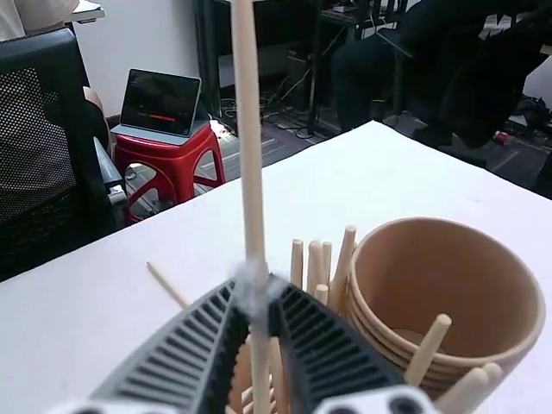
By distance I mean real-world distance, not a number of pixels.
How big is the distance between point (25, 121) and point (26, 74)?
0.234 ft

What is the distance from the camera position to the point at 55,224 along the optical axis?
642mm

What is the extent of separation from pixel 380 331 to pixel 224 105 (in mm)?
2659

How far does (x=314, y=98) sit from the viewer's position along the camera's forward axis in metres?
2.453

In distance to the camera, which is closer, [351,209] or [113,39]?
[351,209]

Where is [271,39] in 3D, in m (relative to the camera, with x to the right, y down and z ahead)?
(-0.037, -1.084, 2.507)

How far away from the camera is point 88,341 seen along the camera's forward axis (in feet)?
1.119

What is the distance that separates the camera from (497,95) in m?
1.503

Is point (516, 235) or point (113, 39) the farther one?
point (113, 39)

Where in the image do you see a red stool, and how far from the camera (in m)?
(169, 160), 1.257 m

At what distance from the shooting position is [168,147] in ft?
4.076

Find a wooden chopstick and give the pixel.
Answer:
[246,128]

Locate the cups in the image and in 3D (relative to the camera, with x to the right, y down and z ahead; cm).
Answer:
(449,302), at (8.8, 4.8, 19.8)

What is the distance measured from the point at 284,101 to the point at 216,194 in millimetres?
2366

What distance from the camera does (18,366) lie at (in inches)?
12.63

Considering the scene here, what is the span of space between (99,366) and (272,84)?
106.16 inches

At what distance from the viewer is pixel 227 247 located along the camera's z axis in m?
0.434

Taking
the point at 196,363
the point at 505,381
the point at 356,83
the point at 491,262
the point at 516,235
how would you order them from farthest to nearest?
the point at 356,83, the point at 516,235, the point at 505,381, the point at 491,262, the point at 196,363

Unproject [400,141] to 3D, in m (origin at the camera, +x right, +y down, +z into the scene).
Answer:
(0.203, -0.110, 0.641)

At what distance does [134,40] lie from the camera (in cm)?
216.7
